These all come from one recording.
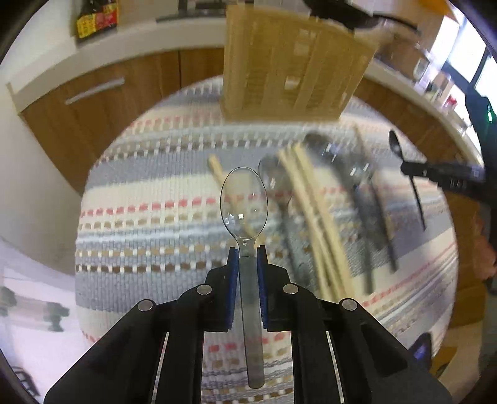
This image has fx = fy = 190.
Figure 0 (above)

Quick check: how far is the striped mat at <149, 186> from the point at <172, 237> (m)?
roughly 0.06 meters
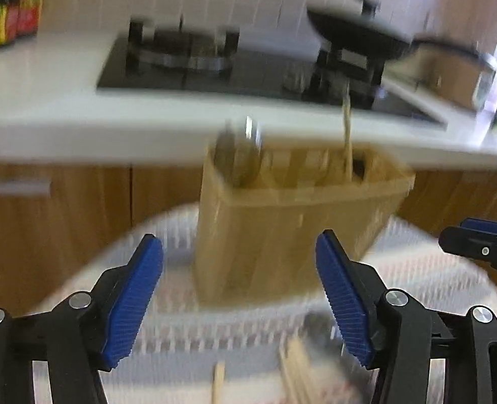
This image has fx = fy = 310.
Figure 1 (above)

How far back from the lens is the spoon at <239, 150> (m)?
roughly 0.24 meters
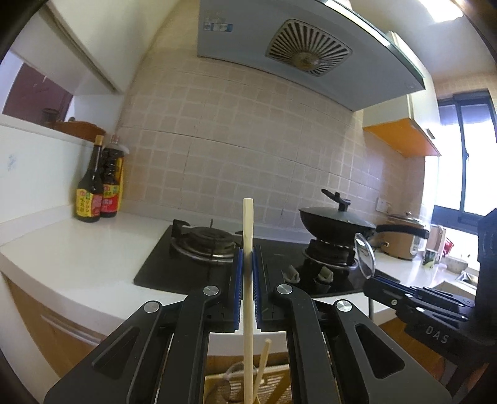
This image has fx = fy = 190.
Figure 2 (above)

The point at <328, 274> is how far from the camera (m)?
roughly 0.40 meters
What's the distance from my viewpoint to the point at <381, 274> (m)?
roughly 0.50 meters
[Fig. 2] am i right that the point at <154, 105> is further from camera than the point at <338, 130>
no
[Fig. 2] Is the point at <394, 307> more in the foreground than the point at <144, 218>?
yes
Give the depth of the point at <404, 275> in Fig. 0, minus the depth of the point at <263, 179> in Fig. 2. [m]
-0.65 meters
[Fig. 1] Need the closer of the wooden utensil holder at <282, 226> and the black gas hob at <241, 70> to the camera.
the wooden utensil holder
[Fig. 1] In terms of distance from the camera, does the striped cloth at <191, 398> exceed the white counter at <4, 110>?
no
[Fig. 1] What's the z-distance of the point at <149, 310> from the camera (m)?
roughly 0.27 meters
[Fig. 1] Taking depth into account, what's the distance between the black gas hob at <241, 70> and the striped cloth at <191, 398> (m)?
roughly 0.52 meters
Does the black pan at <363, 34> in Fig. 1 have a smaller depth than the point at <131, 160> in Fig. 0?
no
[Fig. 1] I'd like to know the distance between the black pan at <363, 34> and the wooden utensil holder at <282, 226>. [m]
roughly 0.53 meters
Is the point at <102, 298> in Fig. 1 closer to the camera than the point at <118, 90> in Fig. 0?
yes
